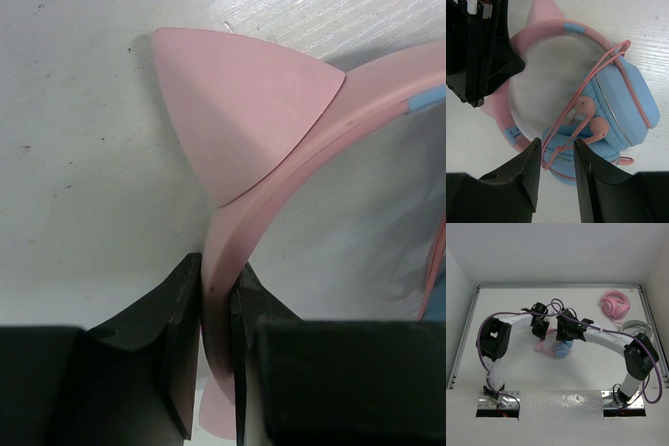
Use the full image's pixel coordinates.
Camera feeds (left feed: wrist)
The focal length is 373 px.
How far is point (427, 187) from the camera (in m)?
0.150
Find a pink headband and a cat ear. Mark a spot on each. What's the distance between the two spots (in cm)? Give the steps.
Pink headband: at (304, 141), depth ~ 9.4 cm
Cat ear: at (238, 121), depth ~ 9.8 cm
Offset across the image ~ 1.8 cm
Depth offset = 9.8 - 9.4 = 0.4 cm
Distance = sqrt(offset across the image**2 + depth offset**2) = sqrt(1.8**2 + 0.4**2) = 1.8 cm
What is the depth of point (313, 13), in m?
0.109
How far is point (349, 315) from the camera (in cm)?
18.5
